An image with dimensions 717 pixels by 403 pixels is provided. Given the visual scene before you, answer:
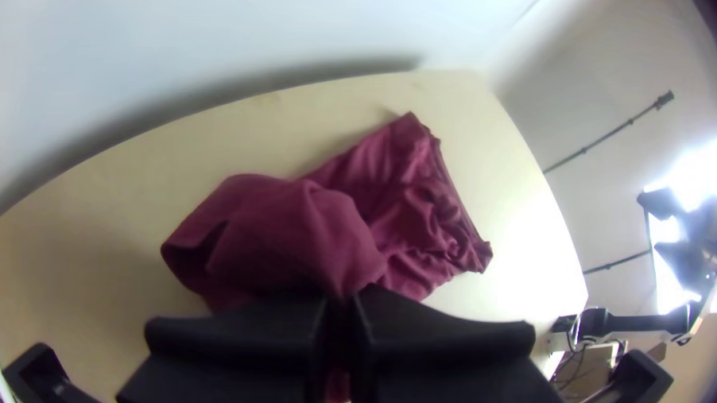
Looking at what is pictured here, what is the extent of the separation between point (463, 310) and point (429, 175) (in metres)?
0.215

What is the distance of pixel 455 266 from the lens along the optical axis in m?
0.383

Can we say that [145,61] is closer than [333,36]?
Yes

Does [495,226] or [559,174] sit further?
[559,174]

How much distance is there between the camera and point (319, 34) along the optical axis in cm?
43.7

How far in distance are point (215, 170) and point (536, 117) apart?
1963mm

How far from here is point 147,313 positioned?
0.700 feet

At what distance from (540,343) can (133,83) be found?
881 millimetres

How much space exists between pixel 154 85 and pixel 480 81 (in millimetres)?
764

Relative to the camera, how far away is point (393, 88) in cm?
48.5

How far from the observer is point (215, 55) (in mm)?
344

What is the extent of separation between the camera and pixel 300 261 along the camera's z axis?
0.265 feet

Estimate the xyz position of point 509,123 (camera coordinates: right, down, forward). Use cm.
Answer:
(41.2, -21.3, 64.5)

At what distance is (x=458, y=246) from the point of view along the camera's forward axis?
15.06 inches

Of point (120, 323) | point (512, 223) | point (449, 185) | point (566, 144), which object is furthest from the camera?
point (566, 144)

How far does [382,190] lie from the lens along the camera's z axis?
0.370 m

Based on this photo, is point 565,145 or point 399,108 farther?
point 565,145

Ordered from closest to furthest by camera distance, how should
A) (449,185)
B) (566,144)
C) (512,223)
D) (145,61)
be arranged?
(145,61) < (449,185) < (512,223) < (566,144)

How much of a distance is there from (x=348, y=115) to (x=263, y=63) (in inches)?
7.57

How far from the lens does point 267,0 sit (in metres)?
0.304

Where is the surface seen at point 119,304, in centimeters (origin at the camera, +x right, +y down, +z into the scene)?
(-26.3, 11.4, 20.1)

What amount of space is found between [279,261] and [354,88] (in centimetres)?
42.3

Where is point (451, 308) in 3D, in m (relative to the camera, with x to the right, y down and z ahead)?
(0.140, 0.156, 0.369)
